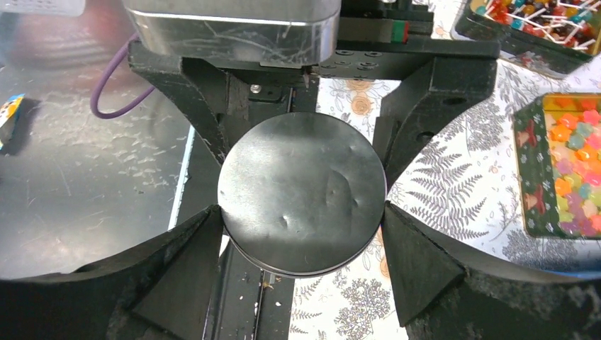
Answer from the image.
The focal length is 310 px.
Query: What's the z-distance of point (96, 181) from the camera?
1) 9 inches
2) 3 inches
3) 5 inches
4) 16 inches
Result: 4)
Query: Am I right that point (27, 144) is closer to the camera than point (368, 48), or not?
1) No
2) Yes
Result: 1)
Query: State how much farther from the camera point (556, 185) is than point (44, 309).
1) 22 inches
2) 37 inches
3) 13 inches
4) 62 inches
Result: 3)
